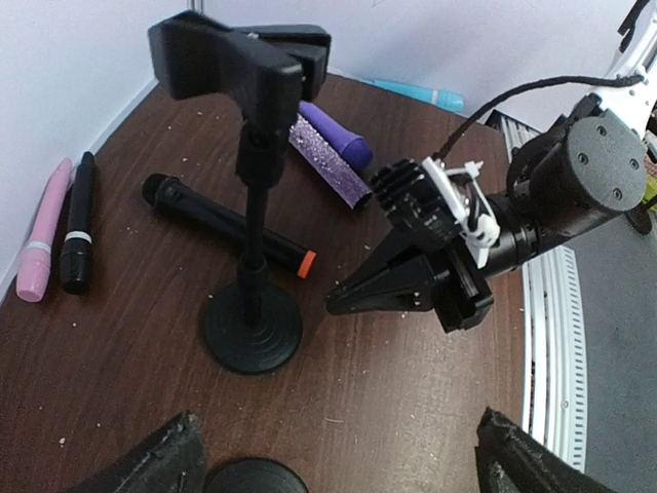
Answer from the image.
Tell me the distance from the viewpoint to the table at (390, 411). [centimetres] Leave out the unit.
35.2
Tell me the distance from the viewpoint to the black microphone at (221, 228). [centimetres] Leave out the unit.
39.7
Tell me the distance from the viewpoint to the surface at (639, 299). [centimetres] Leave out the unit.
50.8
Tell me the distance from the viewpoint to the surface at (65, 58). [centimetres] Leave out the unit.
33.1
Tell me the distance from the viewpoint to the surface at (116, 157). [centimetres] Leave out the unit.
45.0
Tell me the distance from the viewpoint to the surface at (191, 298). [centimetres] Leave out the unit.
37.3
